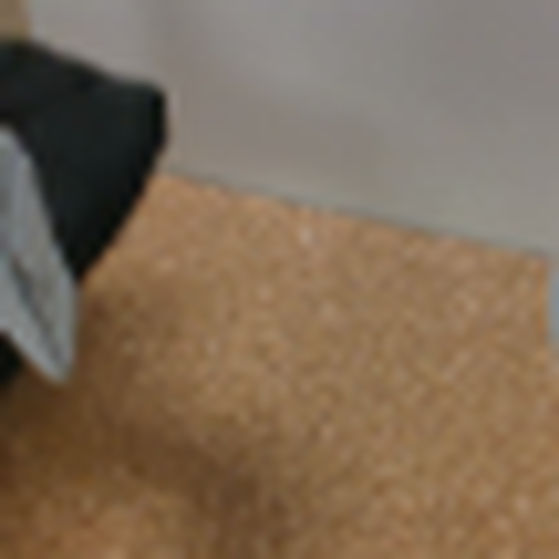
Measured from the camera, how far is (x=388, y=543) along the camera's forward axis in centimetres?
35.4

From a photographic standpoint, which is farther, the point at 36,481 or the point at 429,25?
the point at 429,25

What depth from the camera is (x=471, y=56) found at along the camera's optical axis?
1.341 feet

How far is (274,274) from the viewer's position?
17.66 inches

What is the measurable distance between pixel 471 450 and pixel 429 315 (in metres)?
0.07

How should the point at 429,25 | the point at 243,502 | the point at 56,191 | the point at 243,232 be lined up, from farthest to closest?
the point at 243,232
the point at 429,25
the point at 243,502
the point at 56,191

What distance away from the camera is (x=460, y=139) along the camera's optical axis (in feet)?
1.42

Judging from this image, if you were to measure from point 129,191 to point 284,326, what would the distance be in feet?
0.60

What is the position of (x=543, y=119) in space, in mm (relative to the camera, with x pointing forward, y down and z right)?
(415, -62, 101)

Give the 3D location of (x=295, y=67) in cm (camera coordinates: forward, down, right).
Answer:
(43.8, -8.5, 0.6)

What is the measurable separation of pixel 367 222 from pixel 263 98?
0.07 meters

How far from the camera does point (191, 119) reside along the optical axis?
0.47 metres

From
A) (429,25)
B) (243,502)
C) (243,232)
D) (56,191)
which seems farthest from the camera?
(243,232)

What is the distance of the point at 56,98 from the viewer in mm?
262

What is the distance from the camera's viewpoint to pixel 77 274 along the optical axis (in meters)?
0.24

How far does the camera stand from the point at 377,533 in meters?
0.36

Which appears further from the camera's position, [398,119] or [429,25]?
[398,119]

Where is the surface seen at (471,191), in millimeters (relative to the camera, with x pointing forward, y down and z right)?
(448, -37, 79)

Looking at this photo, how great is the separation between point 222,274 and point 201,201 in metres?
0.05

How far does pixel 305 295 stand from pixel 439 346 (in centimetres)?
5.9

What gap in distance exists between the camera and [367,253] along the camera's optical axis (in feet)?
1.50

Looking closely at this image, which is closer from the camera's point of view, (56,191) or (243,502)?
(56,191)

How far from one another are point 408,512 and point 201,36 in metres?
0.21
